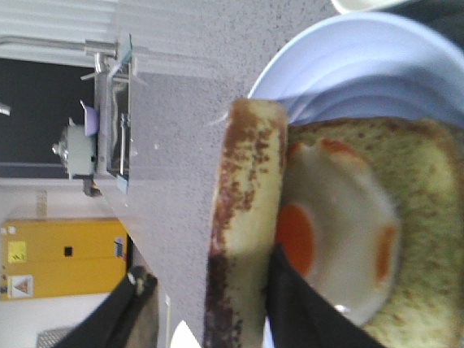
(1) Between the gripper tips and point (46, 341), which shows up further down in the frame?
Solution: point (46, 341)
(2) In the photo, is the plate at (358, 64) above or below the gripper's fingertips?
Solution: above
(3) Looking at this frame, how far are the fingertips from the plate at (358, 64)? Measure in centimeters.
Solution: 12.6 cm
